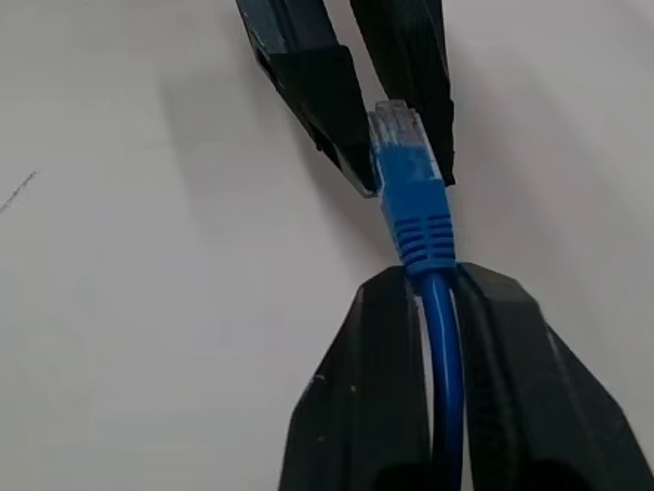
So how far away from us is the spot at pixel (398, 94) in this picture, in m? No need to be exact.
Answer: 0.14
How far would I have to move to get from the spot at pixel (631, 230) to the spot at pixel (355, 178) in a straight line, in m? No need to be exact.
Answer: 0.09
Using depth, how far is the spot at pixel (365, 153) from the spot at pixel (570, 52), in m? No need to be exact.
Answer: 0.12
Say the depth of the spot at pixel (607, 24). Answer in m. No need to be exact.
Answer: 0.20
